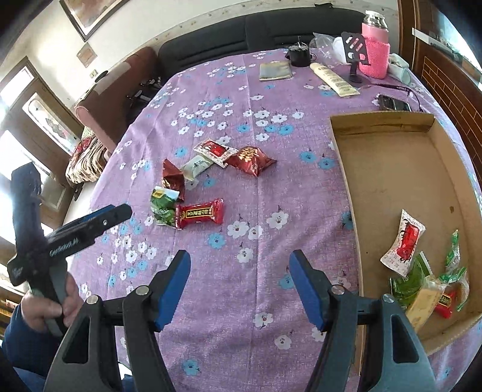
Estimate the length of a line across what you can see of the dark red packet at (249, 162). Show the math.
Real span ≈ 3.8 cm
Edges: (245, 172), (257, 147)
Span in the image = √((257 - 245)² + (172 - 147)²) = 28 px
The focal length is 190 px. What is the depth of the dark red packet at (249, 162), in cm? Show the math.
Depth = focal length × real span / span in the image = 190 × 3.8 / 28 = 25.8 cm
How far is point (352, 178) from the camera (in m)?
0.20
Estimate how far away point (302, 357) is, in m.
0.14
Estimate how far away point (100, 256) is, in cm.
27.6
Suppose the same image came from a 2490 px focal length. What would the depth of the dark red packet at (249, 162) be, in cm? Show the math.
Depth = focal length × real span / span in the image = 2490 × 3.8 / 28 = 337.9 cm
